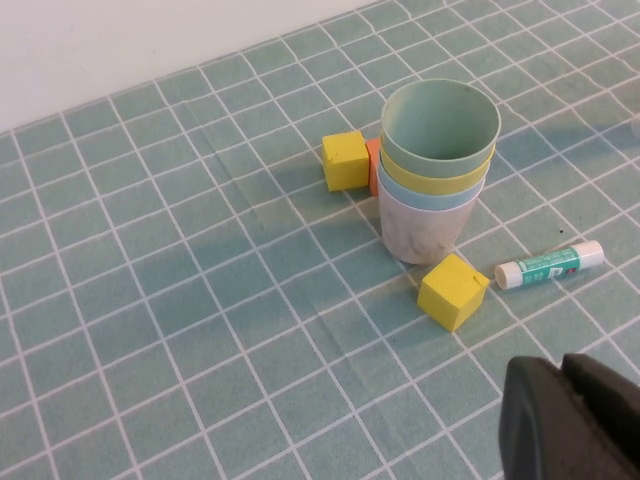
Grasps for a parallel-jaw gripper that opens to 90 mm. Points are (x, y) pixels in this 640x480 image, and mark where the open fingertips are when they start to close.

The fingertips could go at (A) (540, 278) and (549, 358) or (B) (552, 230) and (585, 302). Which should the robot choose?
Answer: B

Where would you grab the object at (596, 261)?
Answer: [[536, 252], [561, 291]]

